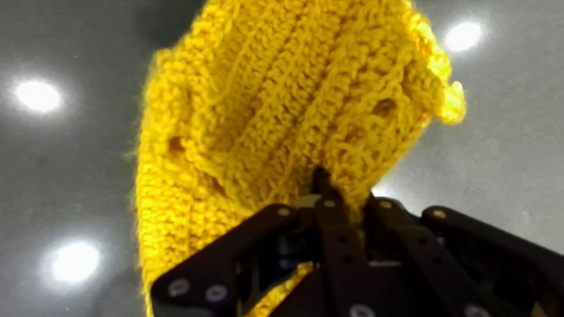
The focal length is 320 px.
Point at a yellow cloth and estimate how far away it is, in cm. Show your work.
Pixel: (298, 85)
Edge pixels: (136, 177), (435, 41)
Size in the image = √((435 - 136)² + (177 - 41)²) = 328 px
True size ≈ 15.3 cm
Distance = focal length · true size / size in the image = 320 · 15.3 / 328 = 14.9 cm
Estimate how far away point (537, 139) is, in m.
0.21
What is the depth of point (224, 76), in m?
0.15
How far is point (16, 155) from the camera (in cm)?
18.9
